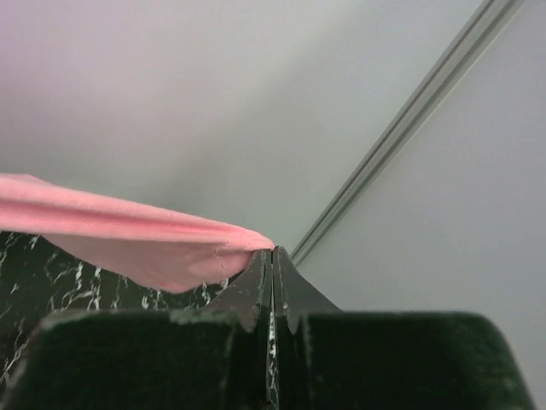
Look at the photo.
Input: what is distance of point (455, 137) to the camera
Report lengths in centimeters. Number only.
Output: 45.4
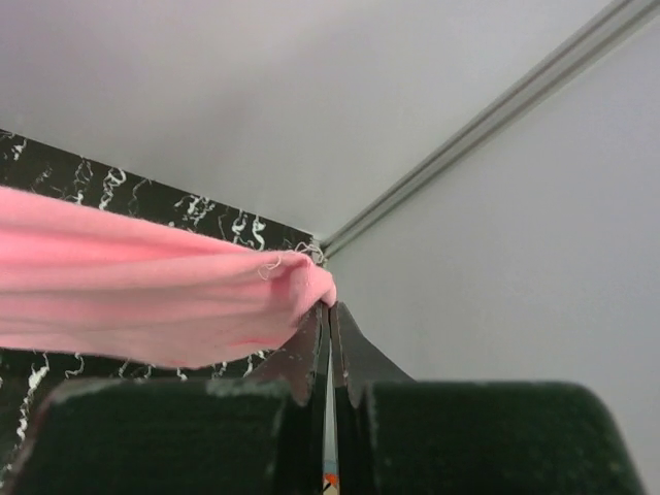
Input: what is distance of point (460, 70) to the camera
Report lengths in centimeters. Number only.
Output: 50.5
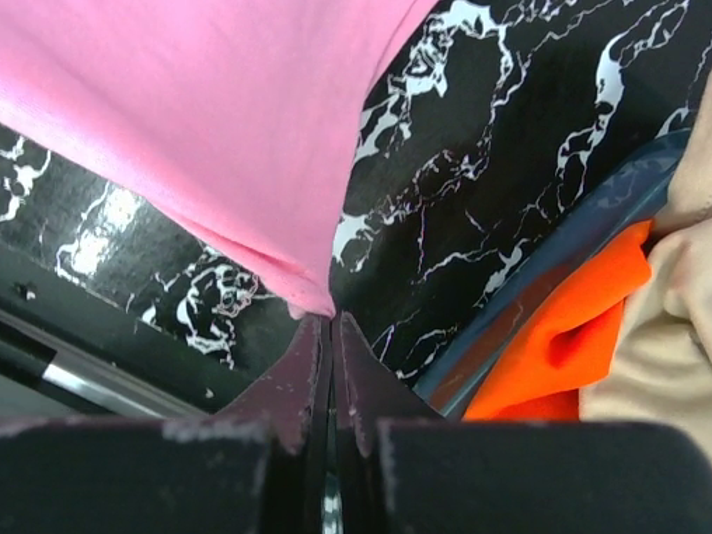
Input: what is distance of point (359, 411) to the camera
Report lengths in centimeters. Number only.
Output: 7.8
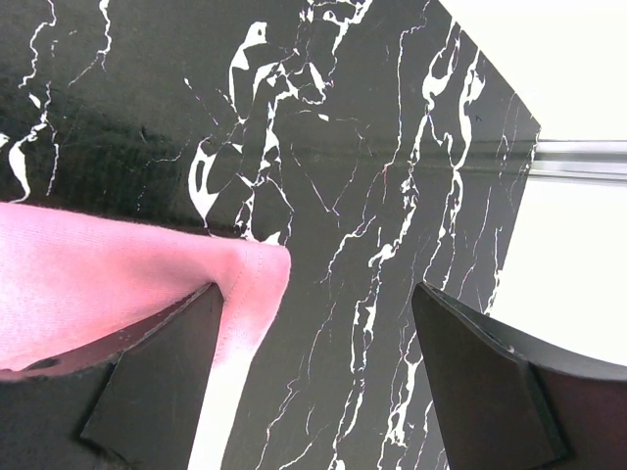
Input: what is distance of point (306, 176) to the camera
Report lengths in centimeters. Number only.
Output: 17.4
